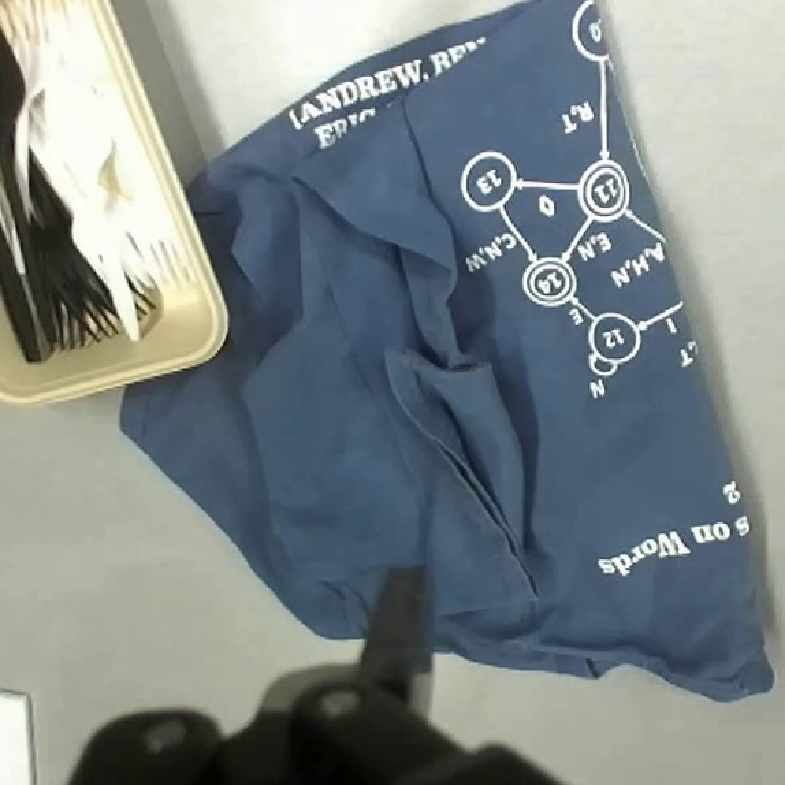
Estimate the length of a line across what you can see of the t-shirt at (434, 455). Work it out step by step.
Physical span: about 35.6 cm
Edges: (319, 85), (500, 667)
Apparent span = sqrt((500 - 319)^2 + (667 - 85)^2) = 609 px
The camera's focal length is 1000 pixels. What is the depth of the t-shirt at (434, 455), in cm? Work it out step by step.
Distance from the camera = focal length * physical span / apparent span = 1000 * 35.6 / 609 = 58.5 cm
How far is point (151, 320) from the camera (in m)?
0.56
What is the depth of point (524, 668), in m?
0.64
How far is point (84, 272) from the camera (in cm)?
55.3
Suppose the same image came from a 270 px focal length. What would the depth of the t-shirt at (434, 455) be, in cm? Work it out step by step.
Distance from the camera = focal length * physical span / apparent span = 270 * 35.6 / 609 = 15.8 cm
